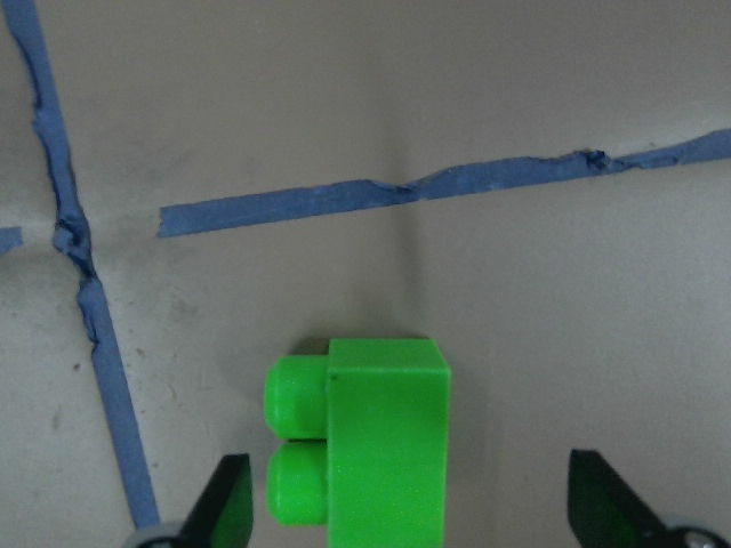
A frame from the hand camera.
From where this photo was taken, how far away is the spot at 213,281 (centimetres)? 18.5 centimetres
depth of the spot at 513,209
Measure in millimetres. 186 millimetres
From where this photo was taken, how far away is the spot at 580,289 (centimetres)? 19.3 centimetres
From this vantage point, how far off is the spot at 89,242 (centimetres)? 18.0 centimetres
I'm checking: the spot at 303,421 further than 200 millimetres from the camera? no
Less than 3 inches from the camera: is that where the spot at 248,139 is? no
